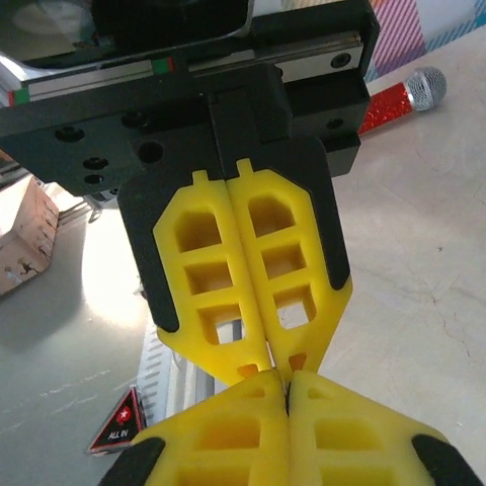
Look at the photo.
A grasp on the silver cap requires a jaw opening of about 4.6 cm.
